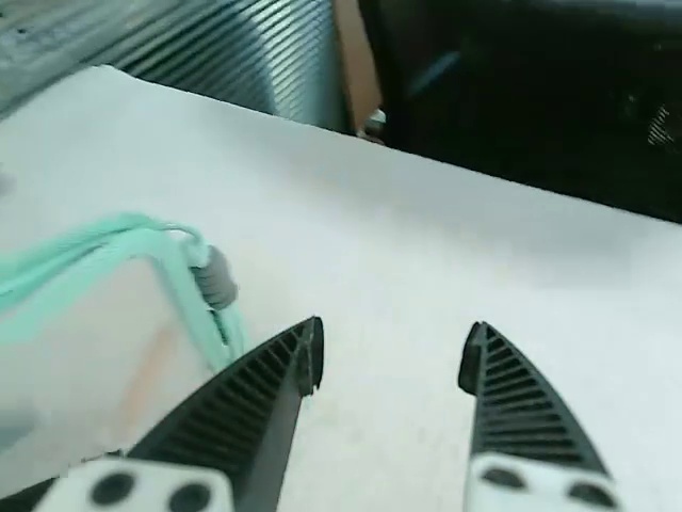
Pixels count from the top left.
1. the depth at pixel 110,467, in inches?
3.0 inches
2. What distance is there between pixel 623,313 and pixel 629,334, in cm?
1.8 centimeters
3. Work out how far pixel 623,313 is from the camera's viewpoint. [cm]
36.2 centimeters
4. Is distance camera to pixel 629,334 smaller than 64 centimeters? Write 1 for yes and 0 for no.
1
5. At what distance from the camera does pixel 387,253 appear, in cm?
41.6 centimeters
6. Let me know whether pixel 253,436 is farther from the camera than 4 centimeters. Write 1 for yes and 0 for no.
1
